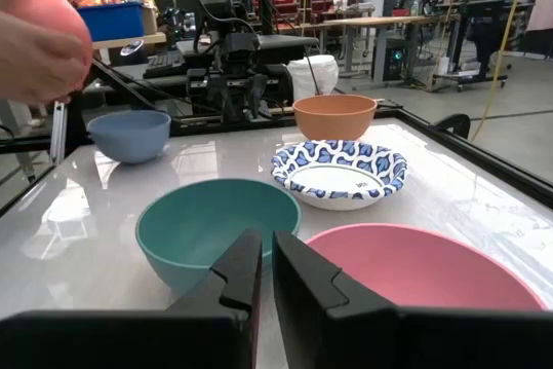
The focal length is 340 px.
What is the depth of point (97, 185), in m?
0.59
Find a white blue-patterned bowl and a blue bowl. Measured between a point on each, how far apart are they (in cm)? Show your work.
White blue-patterned bowl: pixel (339, 174), depth ~ 49.9 cm
Blue bowl: pixel (129, 137), depth ~ 61.4 cm
Difference in the image plane ~ 35.6 cm
Depth difference = 61.4 - 49.9 = 11.5 cm
Straight-line distance = sqrt(difference in the image plane**2 + depth difference**2) = sqrt(35.6**2 + 11.5**2) = 37.4 cm
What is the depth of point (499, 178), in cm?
51.2
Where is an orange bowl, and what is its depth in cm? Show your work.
Location: (332, 116)
Edge pixels: (295, 117), (372, 117)
Size in pixels = 372 - 295 = 77 px
Real size ~ 13.4 cm
Depth = focal length * real size / size in pixels = 340 * 13.4 / 77 = 59.2 cm
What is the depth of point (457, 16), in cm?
458.4
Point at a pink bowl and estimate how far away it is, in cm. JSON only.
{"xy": [424, 270], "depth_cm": 28.5}
